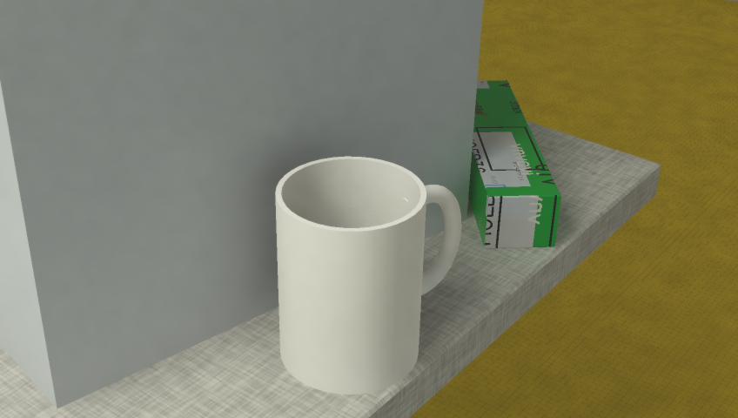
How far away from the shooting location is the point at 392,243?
516 millimetres

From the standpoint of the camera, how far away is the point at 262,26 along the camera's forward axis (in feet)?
1.745

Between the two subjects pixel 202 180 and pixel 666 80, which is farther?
pixel 666 80

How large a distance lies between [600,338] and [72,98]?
1373 mm

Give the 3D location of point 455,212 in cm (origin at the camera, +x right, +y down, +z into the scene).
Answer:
(4.8, 0.2, 58.6)

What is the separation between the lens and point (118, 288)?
539 mm

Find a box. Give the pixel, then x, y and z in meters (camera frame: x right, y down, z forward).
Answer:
(509,175), at (0.092, -0.022, 0.687)

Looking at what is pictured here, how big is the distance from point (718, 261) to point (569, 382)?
1.573 feet

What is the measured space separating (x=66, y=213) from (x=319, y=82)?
0.156 m

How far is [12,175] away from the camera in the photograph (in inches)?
18.81

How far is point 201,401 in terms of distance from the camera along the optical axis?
0.551 metres

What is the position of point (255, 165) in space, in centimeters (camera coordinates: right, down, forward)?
(-6.1, -2.4, 56.7)

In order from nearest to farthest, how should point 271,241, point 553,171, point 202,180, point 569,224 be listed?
point 202,180
point 271,241
point 569,224
point 553,171

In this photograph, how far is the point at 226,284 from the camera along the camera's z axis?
58.8cm

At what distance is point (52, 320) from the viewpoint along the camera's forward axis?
0.519m

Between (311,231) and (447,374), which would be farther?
(447,374)

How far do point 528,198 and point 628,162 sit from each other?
0.522ft

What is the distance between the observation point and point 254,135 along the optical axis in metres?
0.558
